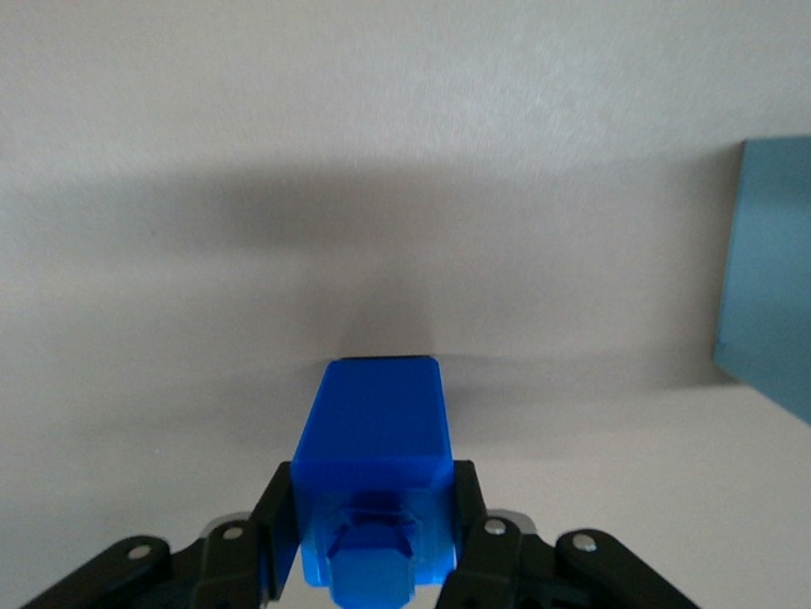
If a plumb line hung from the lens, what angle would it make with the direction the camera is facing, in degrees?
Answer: 17
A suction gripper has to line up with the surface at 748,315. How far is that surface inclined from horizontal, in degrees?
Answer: 89
